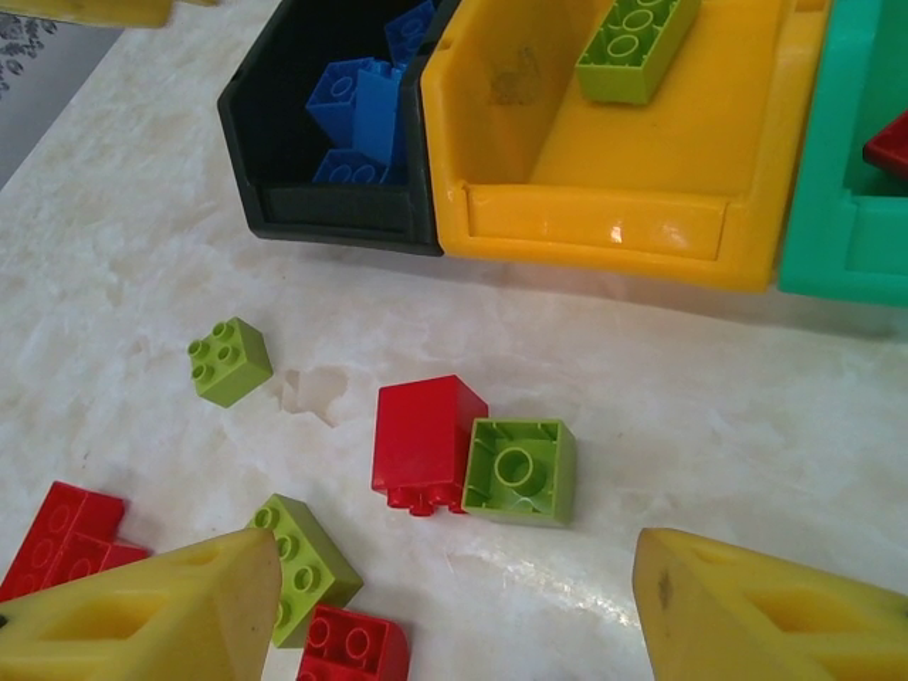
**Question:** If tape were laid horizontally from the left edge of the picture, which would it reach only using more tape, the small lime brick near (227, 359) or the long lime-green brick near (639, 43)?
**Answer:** The long lime-green brick.

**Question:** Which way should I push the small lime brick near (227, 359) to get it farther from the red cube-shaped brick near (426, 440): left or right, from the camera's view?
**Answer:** Left.

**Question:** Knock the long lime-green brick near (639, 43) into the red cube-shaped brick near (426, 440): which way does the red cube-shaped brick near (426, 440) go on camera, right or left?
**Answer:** Left.

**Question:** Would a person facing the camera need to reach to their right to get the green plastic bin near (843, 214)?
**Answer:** No.

